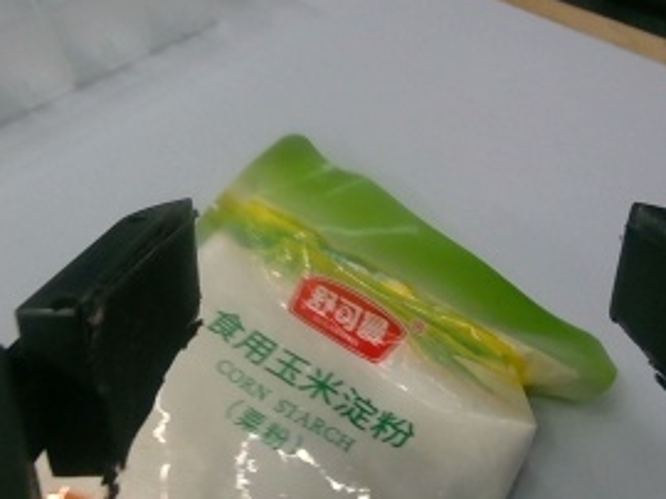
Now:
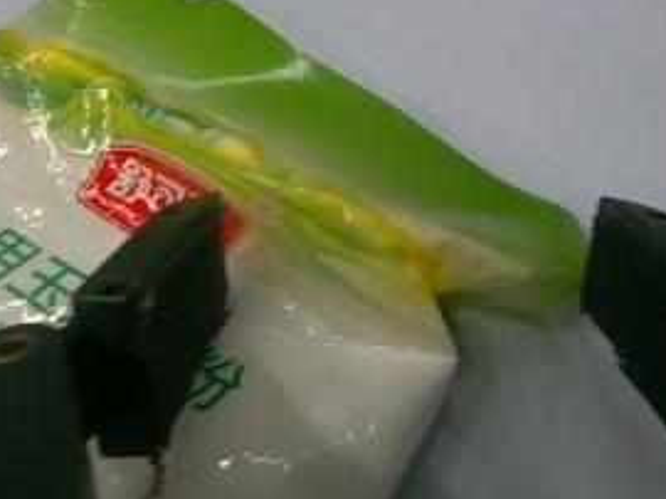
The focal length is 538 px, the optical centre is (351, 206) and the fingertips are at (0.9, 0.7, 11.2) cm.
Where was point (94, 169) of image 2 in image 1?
[297, 291]
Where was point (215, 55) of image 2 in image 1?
[360, 213]
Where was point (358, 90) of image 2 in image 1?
[455, 245]
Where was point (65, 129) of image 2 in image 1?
[274, 263]
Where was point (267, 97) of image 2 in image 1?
[402, 248]
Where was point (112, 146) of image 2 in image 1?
[308, 277]
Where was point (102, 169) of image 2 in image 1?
[302, 291]
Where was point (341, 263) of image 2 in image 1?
[468, 362]
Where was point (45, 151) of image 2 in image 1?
[265, 278]
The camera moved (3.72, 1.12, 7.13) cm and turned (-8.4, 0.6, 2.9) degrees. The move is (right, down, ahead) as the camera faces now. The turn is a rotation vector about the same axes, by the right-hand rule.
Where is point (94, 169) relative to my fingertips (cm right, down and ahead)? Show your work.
In image 1: (297, 291)
Lens distortion: small
With the camera's turn undone = (297, 291) rotated by (8.4, -0.6, -2.9) degrees = (294, 214)
Parallax in x = 294 - 94 = 200 px
Pixels from centre = 294 - 351 = -57 px
Depth = (focal length * move right - pixels from centre * move ahead) / parallax = (538 * 3.72 - (-57) * 7.13) / 200 = (2001.36 - (-406.41)) / 200 = 2407.77 / 200 = 12.0 cm
Right of the camera = (x - centre x) * depth / focal length = (94 - 351) * 12.0 / 538 = -5.7 cm
Down from the camera = (y - centre y) * depth / focal length = (169 - 206) * 12.0 / 538 = -0.8 cm
From the fingertips = (right, down, depth) - fingertips = (-5.7, -0.8, 12.0) - (0.9, 0.7, 11.2) = (-6.6, -1.5, 0.8) cm
Between the fingers? no
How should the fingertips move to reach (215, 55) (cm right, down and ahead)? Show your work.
In image 1: (360, 213)
Lens distortion: small
With the camera's turn undone = (360, 213) rotated by (8.4, -0.6, -2.9) degrees = (353, 133)
Parallax in x = 353 - 215 = 138 px
Pixels from centre = 353 - 351 = 2 px
Depth = (focal length * move right - pixels from centre * move ahead) / parallax = (538 * 3.72 - 2 * 7.13) / 138 = (2001.36 - 14.26) / 138 = 1987.1 / 138 = 14.4 cm
Right of the camera = (x - centre x) * depth / focal length = (215 - 351) * 14.4 / 538 = -3.6 cm
Down from the camera = (y - centre y) * depth / focal length = (55 - 206) * 14.4 / 538 = -4.0 cm
From the fingertips = (right, down, depth) - fingertips = (-3.6, -4.0, 14.4) - (0.9, 0.7, 11.2) = (-4.5, -4.7, 3.2) cm
Between the fingers? no
